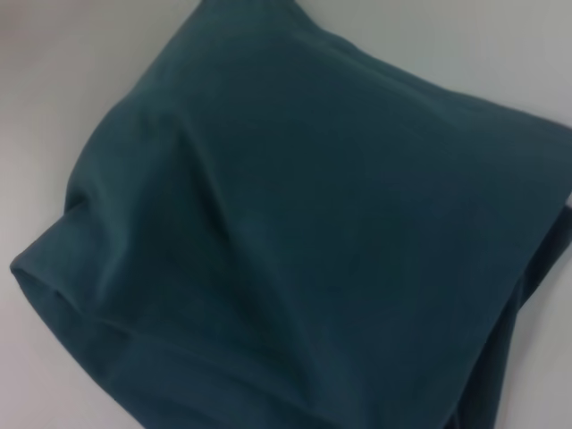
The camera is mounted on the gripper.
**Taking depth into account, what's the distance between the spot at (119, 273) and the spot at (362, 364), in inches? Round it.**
Close to 6 inches.

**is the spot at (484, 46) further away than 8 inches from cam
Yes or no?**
yes

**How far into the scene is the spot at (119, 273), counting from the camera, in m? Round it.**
The depth is 0.30 metres.

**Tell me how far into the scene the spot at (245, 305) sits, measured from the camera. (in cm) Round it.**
The camera is 30 centimetres from the spot at (245, 305).

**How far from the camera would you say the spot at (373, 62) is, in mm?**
It's 352 millimetres away.

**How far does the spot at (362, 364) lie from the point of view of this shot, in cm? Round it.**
29 centimetres, roughly.

